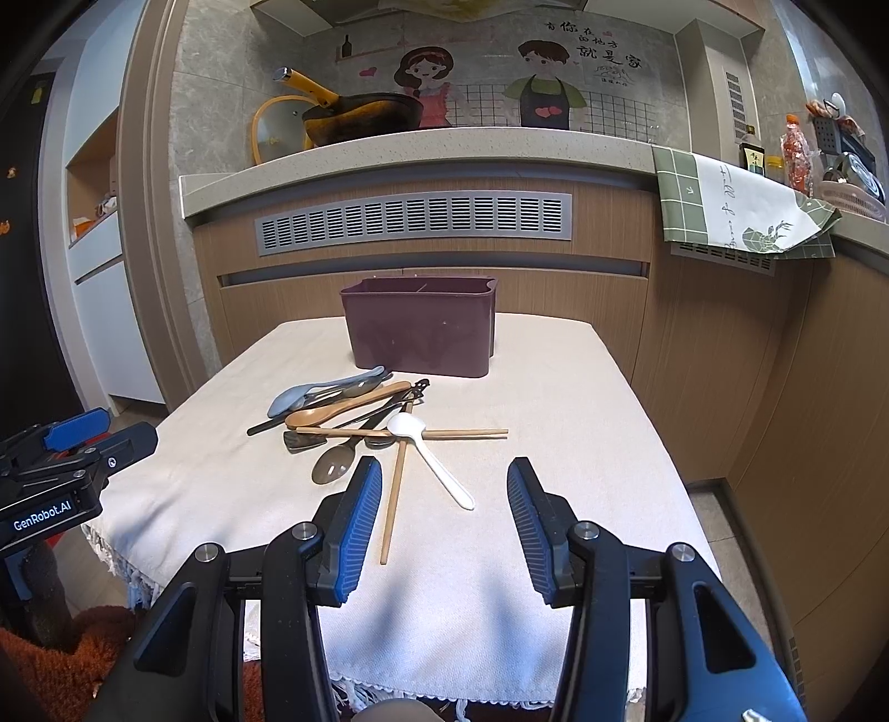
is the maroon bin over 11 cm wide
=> Yes.
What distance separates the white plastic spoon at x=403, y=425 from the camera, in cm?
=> Roughly 31.3 cm.
